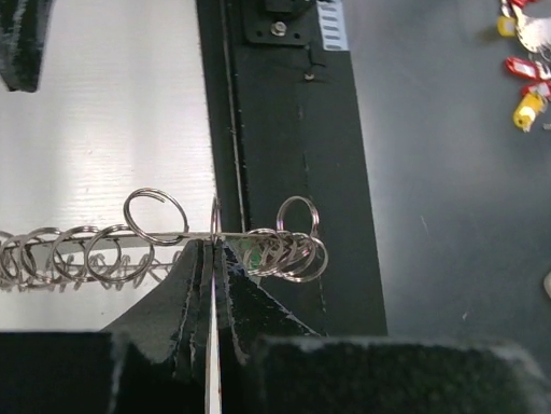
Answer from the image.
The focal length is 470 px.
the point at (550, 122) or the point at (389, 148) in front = the point at (389, 148)
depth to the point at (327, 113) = 46.8 centimetres
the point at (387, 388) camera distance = 3.3 centimetres
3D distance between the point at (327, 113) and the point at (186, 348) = 42.1 centimetres
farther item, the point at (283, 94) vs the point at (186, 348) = the point at (283, 94)
